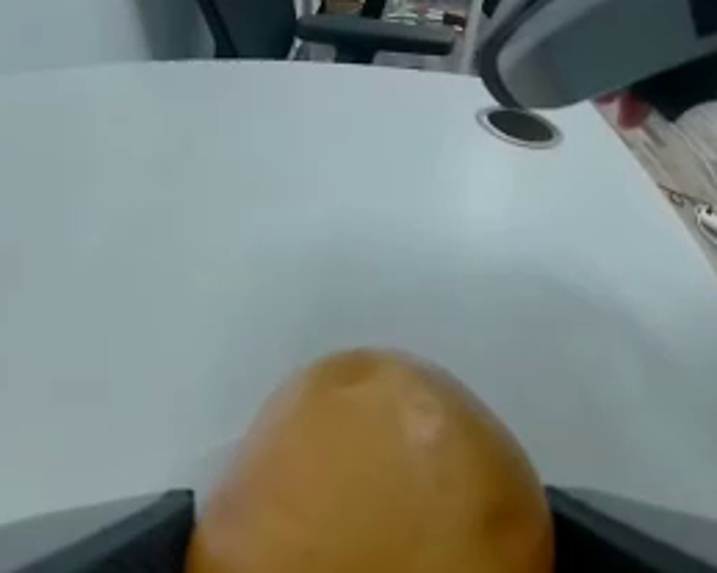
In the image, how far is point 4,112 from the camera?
0.28m

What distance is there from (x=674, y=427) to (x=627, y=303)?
2.70 inches

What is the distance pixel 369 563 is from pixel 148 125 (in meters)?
0.30

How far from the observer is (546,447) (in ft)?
0.47

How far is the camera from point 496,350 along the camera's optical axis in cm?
17.1

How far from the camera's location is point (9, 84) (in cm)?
31.6

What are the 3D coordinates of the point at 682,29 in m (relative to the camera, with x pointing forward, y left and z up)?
(0.077, -0.079, 0.064)

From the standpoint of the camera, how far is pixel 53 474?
12.3 centimetres

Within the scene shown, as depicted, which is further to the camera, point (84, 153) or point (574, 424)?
point (84, 153)

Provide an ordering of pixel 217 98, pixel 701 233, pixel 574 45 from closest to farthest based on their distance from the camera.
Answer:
pixel 574 45 < pixel 217 98 < pixel 701 233

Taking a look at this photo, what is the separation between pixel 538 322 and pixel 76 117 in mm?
344

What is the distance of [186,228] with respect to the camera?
0.20 m

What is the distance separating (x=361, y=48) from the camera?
574mm

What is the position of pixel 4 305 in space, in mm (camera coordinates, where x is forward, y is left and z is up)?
(164, 167, -9)

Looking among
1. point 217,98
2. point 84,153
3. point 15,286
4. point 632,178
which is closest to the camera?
point 15,286

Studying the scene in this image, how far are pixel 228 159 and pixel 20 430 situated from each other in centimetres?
18.3

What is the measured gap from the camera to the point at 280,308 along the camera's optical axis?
0.582ft

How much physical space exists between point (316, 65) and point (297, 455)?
354 mm

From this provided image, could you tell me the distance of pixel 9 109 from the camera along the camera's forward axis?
283mm

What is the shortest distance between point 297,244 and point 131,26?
2.213 ft

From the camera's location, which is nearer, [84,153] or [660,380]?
[660,380]

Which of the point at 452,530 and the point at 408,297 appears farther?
the point at 408,297

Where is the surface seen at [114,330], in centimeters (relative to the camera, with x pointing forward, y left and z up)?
(16.3, 10.3, -1.9)
